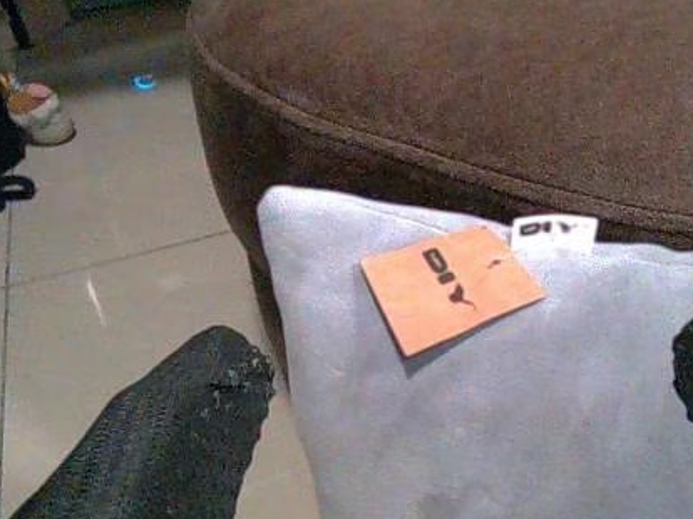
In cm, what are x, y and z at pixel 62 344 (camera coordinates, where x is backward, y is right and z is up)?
(-79.9, -31.6, -9.7)

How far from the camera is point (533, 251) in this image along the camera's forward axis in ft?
0.785

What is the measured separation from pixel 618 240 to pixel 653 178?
0.089 feet

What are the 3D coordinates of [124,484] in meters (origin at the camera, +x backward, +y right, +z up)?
(-0.067, -0.021, -0.022)

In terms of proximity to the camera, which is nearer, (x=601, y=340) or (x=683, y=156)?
(x=601, y=340)

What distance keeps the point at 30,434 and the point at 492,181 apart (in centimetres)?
59.5

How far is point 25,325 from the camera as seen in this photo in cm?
82.9

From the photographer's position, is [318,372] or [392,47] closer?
[318,372]

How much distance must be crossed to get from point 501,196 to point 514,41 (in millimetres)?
75

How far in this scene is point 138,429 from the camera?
2.94 inches

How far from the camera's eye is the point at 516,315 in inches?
8.78

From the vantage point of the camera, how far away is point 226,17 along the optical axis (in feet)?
1.377

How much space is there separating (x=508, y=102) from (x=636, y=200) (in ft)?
0.225

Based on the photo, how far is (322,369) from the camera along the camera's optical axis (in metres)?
0.250

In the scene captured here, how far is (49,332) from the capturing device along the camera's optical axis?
81.5 cm

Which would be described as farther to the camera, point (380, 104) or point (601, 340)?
point (380, 104)

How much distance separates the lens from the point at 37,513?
6.5 centimetres
